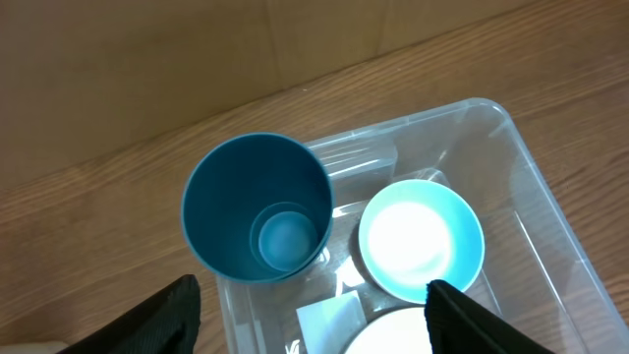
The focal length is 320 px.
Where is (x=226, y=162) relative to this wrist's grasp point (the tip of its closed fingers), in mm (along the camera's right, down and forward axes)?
(-58, -44, 115)

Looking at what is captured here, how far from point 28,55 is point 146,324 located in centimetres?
33.0

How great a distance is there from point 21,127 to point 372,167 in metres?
0.38

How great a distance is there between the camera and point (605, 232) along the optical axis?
369 millimetres

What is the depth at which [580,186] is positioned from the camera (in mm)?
389

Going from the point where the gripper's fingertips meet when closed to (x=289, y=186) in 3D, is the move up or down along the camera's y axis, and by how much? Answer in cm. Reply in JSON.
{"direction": "up", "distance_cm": 2.7}

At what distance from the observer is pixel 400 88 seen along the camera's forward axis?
45.0 centimetres

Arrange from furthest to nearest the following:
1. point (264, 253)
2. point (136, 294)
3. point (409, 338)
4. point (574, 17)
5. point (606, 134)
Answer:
point (574, 17) > point (606, 134) > point (136, 294) > point (409, 338) > point (264, 253)

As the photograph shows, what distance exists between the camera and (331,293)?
36.3 cm

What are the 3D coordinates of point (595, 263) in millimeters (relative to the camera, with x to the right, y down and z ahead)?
(318, 97, 359)

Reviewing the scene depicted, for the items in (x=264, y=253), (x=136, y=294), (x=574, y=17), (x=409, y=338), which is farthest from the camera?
(x=574, y=17)

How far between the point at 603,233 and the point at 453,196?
207mm

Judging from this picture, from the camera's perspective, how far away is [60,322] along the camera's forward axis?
0.37 m

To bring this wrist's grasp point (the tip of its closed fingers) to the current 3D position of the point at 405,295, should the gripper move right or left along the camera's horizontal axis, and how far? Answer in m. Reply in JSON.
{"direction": "right", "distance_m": 0.087}

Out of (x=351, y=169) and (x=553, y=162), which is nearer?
(x=351, y=169)

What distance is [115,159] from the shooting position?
435 mm

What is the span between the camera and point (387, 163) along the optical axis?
321 mm

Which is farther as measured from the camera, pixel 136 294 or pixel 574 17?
pixel 574 17

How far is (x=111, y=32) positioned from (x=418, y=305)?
1.330 feet

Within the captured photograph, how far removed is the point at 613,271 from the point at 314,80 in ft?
1.41

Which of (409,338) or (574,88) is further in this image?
(574,88)

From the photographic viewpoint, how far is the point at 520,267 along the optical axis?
1.006 ft

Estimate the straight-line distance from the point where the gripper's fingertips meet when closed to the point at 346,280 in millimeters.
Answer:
286

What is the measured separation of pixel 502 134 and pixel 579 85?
0.27 meters

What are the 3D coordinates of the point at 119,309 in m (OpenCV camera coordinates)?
(-0.230, 0.154, 0.370)

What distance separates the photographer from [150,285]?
1.238 feet

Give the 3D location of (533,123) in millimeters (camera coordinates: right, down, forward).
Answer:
(289, -73, 420)
